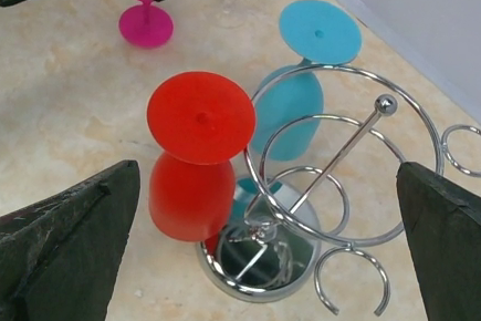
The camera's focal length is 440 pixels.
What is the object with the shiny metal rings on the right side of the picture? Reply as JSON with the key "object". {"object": "metal wire rack"}
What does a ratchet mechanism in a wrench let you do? Turn a fastener without repositioning the tool each stroke
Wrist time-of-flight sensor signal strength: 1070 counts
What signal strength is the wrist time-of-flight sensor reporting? 1070 counts
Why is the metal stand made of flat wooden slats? It isn't; it's made of curved shiny metal rods.
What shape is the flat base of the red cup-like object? Round, like a disc
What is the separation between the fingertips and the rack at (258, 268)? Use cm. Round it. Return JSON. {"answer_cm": 36}
